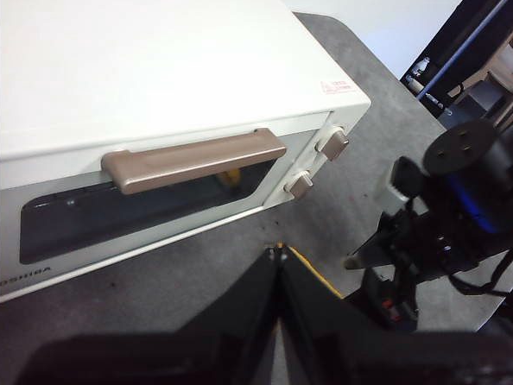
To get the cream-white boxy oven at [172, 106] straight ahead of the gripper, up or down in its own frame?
up
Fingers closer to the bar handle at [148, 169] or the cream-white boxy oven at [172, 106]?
the bar handle
